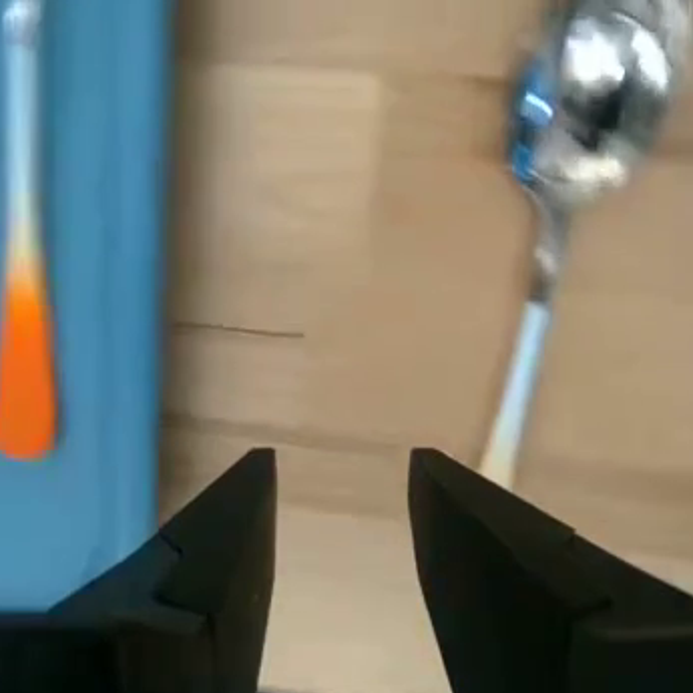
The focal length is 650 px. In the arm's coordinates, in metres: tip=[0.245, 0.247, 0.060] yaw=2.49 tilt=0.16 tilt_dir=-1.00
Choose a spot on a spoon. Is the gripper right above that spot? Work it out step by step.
Spoon: at (573, 121)
Where the gripper would land: (365, 361)
Gap right in the image ~ 0.044 m
Gap up in the image ~ 0.059 m
Image right, in the arm's axes = (cos(yaw), sin(yaw)) = (cos(2.49), sin(2.49)) = (-0.795, 0.606)
Image up, in the arm's axes = (-sin(yaw), cos(yaw)) = (-0.606, -0.795)
Move = gap right * image right + gap up * image up = 0.044 * (-0.795, 0.606) + 0.059 * (-0.606, -0.795) = (-0.071, -0.020) m
New position = tip + move = (0.245, 0.247) + (-0.071, -0.020) = (0.174, 0.227) m
Distance to move = sqrt((-0.071)**2 + (-0.020)**2) = 0.074 m
Lined up (within 0.02 m)? 0.074 >= 0.02, so no
